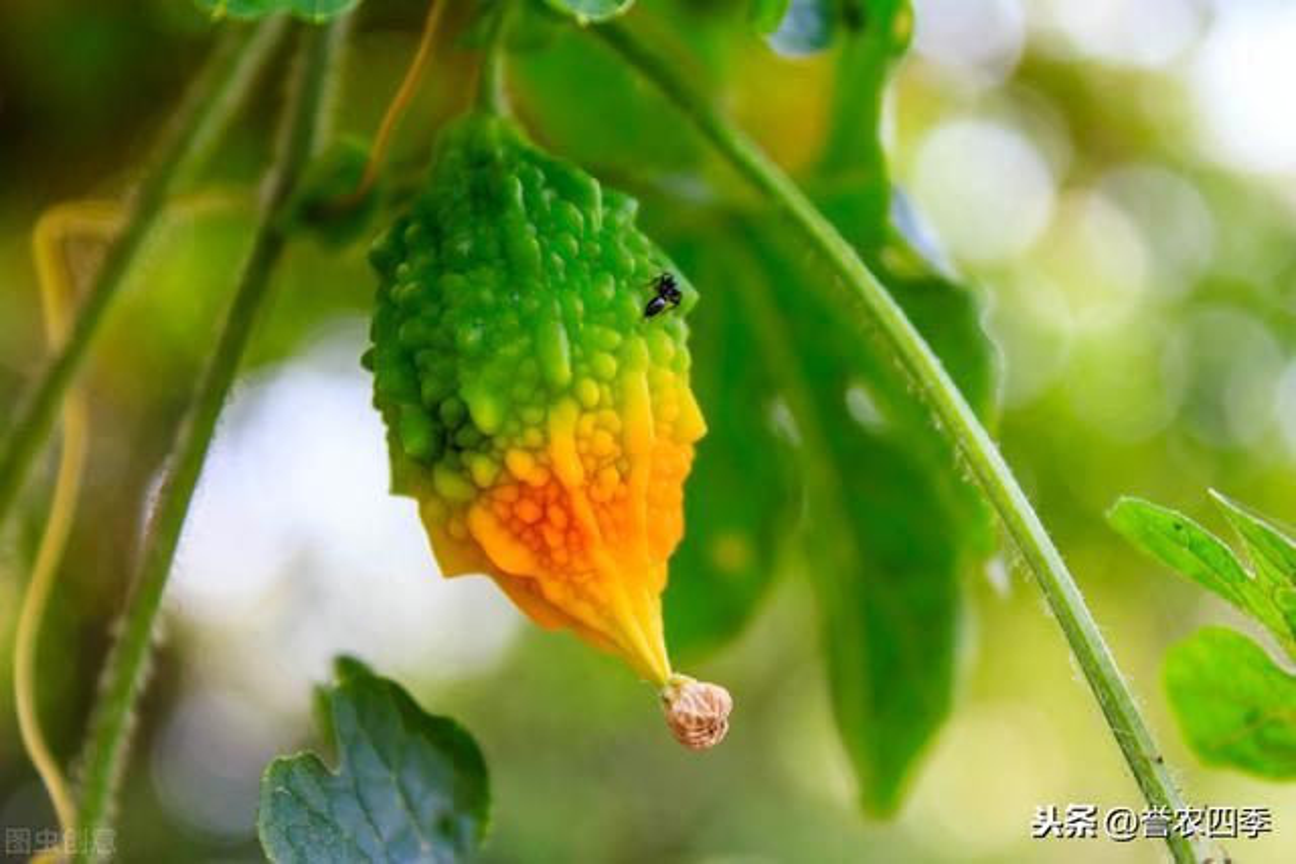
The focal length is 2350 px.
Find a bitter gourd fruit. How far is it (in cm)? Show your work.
Location: (537, 393)
Endpoints: (464, 120), (683, 739)
Apparent size = √((683 − 464)² + (739 − 120)²) = 657 px
Real size ≈ 6.0 cm
Distance from the camera = focal length × real size ÷ apparent size = 2350 × 6.0 ÷ 657 = 21.5 cm
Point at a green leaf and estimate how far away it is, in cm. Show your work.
Location: (885, 519)
Endpoints: (885, 280), (894, 806)
Apparent size = √((894 − 885)² + (806 − 280)²) = 526 px
Real size ≈ 7.2 cm
Distance from the camera = focal length × real size ÷ apparent size = 2350 × 7.2 ÷ 526 = 32.2 cm
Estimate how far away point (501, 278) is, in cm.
21.6
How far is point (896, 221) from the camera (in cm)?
28.6
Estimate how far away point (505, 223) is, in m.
0.219
